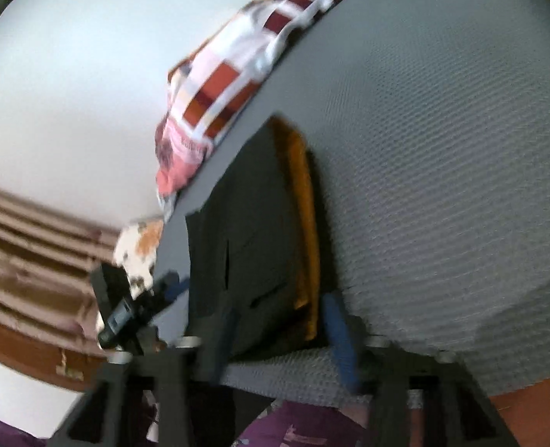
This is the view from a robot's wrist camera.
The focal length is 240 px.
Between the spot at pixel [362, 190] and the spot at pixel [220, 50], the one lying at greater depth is the spot at pixel [220, 50].
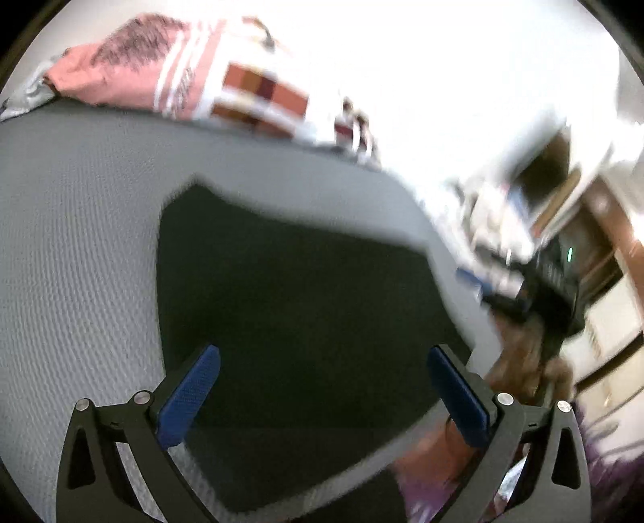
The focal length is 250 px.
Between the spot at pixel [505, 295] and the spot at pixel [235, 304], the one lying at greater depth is the spot at pixel [505, 295].
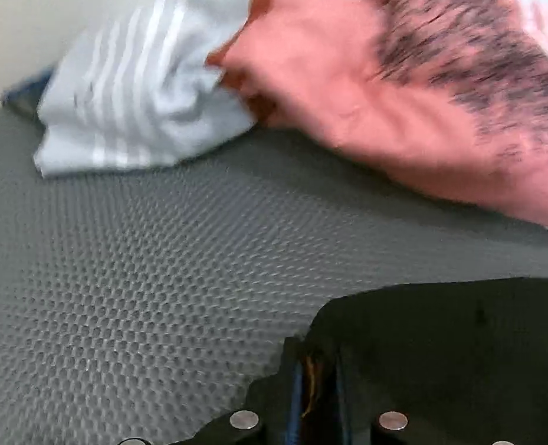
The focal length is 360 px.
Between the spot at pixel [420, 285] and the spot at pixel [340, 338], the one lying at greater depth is the spot at pixel [420, 285].
